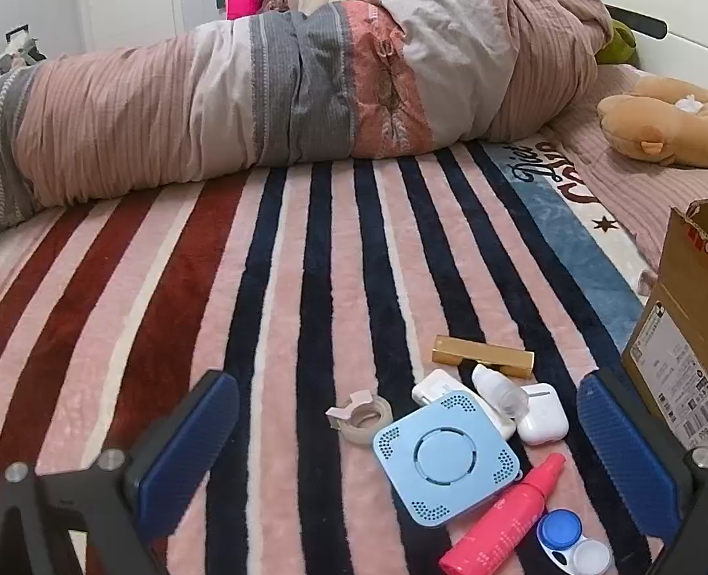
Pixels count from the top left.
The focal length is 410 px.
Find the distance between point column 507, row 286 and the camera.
Roughly 407 millimeters.
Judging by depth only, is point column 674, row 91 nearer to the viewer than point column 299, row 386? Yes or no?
no
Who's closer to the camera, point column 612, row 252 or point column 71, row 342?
Looks like point column 71, row 342.
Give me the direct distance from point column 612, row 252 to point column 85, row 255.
roughly 708 millimeters
